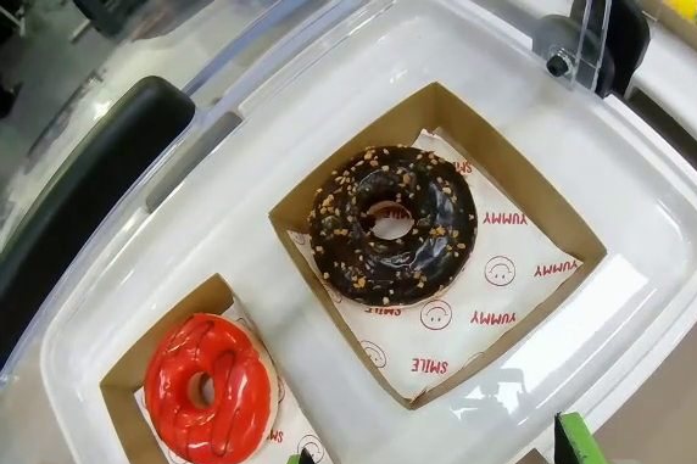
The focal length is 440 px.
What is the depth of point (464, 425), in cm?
23.2
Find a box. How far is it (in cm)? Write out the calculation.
Pixel: (429, 110)
Edges: (351, 140), (514, 344)
Size in the image = √((514 − 351)² + (344 − 140)²) = 261 px
Actual size ≈ 14.6 cm
Distance from the camera = focal length × actual size / size in the image = 440 × 14.6 / 261 = 24.6 cm
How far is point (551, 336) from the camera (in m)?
0.230
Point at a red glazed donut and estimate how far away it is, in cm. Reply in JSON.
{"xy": [215, 435], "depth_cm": 22.9}
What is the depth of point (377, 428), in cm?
24.2
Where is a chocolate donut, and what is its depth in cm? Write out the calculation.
Pixel: (374, 270)
Edges: (310, 225), (477, 225)
Size in the image = 477 − 310 = 167 px
Actual size ≈ 8.9 cm
Distance from the camera = focal length × actual size / size in the image = 440 × 8.9 / 167 = 23.4 cm
